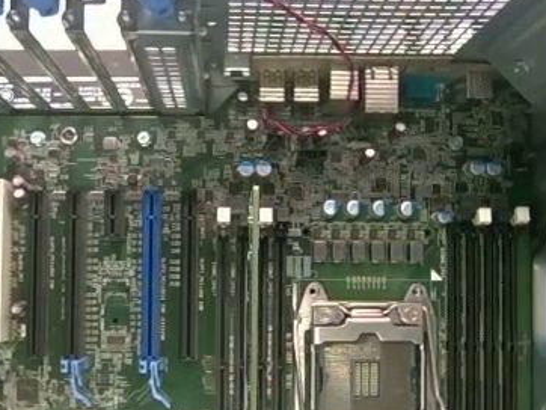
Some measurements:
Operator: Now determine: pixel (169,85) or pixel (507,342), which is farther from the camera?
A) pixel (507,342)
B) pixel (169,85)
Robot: A
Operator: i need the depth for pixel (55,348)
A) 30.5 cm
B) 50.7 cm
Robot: A
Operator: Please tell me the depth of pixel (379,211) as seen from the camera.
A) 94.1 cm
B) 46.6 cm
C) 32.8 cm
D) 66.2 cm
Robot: C
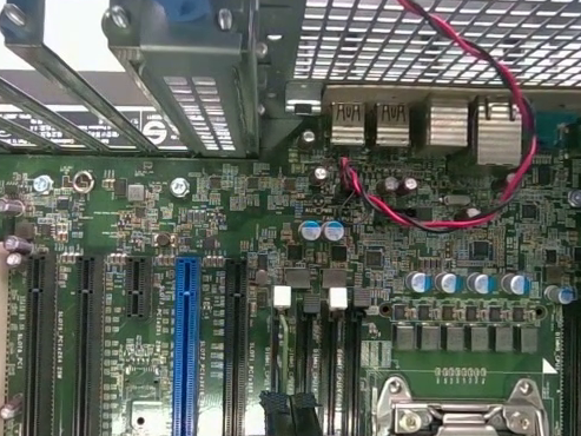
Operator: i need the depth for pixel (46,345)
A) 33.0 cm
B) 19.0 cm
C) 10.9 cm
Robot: B
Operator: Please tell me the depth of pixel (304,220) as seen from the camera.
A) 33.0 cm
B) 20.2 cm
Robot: B
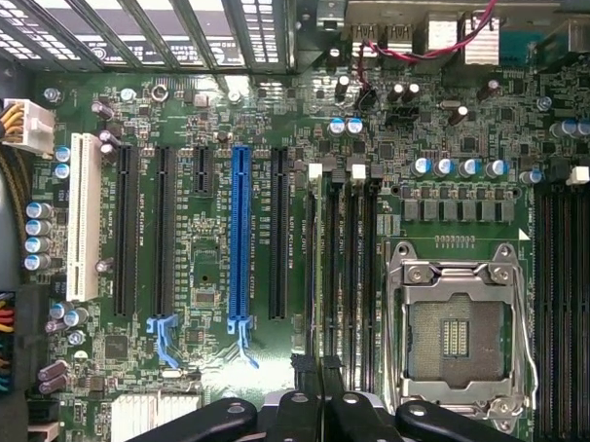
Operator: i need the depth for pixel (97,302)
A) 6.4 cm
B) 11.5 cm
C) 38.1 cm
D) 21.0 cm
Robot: D
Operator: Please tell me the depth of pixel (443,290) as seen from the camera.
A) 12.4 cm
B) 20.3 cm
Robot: B
